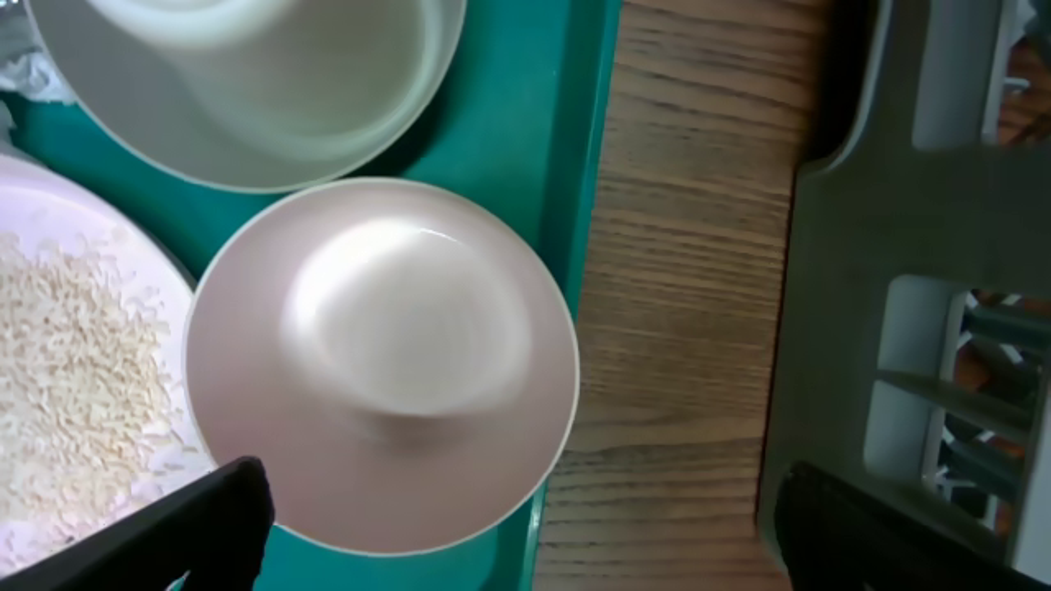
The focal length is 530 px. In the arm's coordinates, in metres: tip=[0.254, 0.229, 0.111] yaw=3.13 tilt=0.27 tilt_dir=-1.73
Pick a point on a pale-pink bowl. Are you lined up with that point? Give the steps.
Pale-pink bowl: pixel (380, 347)
Where the gripper would land: (510, 337)
Error right in the picture ≈ -0.050 m
Error up in the picture ≈ -0.005 m
Picture right, in the arm's axes = (cos(yaw), sin(yaw)) = (cos(3.13), sin(3.13)) = (-1.000, 0.012)
Picture up, in the arm's axes = (-sin(yaw), cos(yaw)) = (-0.012, -1.000)
Move = error right · picture right + error up · picture up = -0.050 · (-1.000, 0.012) + (-0.005) · (-0.012, -1.000) = (0.050, 0.004) m
Target = tip + move = (0.254, 0.229) + (0.050, 0.004) = (0.304, 0.233) m
Distance to move = √(0.050² + 0.004²) = 0.050 m
Lined up (within 0.02 m)? 0.050 ≥ 0.02, so no
